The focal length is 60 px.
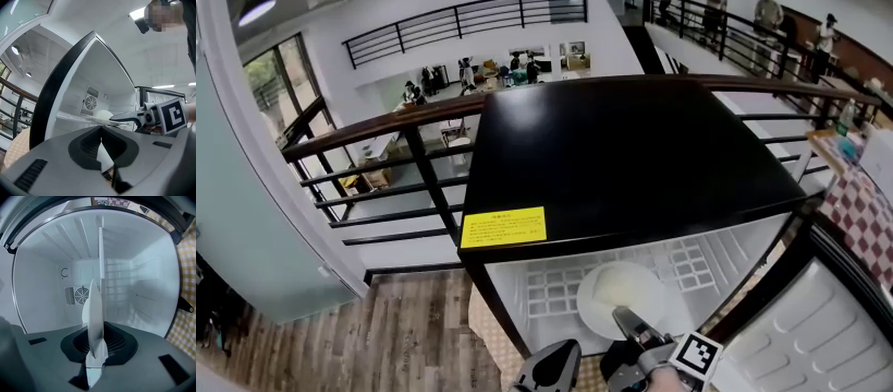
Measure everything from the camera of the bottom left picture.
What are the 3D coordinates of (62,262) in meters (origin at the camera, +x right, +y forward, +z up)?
(-0.170, 0.234, 0.151)

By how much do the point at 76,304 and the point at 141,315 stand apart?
0.302 m

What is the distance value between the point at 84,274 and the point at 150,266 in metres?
0.261

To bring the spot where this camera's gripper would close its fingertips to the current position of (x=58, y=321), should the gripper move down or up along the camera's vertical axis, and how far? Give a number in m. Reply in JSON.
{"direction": "down", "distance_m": 0.087}

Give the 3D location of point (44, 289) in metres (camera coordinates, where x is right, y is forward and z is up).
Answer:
(-0.208, 0.180, 0.017)

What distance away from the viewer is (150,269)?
14.3cm

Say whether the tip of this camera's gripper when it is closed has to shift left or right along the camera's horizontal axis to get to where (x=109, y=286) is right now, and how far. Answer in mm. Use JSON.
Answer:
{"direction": "right", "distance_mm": 58}

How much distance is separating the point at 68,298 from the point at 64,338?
0.257 m

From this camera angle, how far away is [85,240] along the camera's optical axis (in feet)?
0.401

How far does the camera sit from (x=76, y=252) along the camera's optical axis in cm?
17.7

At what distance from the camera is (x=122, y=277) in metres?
0.256

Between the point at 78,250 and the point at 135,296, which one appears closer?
the point at 78,250

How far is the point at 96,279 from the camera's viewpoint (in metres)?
0.261

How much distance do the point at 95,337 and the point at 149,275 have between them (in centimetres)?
23.2

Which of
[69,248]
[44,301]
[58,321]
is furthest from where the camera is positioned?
[58,321]

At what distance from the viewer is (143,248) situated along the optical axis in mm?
132

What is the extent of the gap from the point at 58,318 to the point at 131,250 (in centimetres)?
42.7

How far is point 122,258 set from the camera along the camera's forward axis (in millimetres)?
233

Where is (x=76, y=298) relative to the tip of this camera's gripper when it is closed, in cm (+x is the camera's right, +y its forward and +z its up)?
(-10.0, 16.7, 3.2)

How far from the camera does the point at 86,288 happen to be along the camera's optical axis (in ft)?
0.866

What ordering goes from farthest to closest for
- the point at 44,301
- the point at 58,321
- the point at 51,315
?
the point at 58,321 → the point at 51,315 → the point at 44,301

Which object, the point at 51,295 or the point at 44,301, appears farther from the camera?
the point at 51,295

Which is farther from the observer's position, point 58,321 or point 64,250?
point 58,321

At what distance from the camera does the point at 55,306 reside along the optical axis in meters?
0.237

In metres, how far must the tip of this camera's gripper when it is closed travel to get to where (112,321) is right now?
0.230

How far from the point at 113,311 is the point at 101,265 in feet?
0.790

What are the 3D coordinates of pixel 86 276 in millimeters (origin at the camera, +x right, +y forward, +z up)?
(-54, 259, 79)
